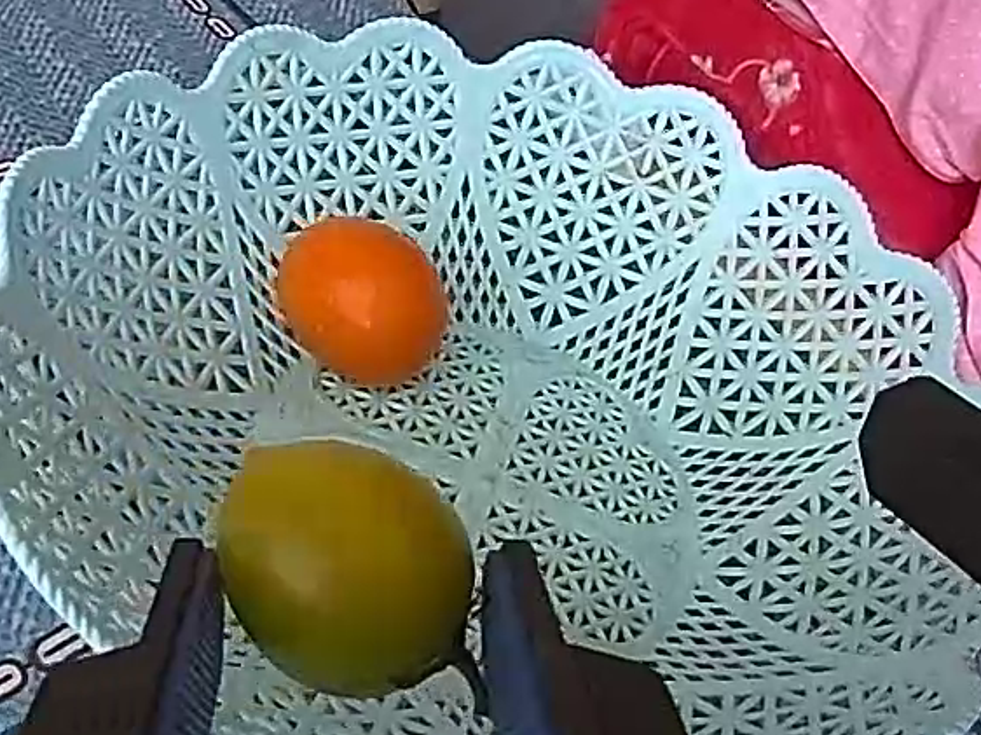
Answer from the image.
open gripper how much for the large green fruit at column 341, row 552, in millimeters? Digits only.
27
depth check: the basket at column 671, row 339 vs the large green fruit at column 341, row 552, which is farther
basket
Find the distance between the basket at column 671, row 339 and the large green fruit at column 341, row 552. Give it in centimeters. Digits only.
18.3
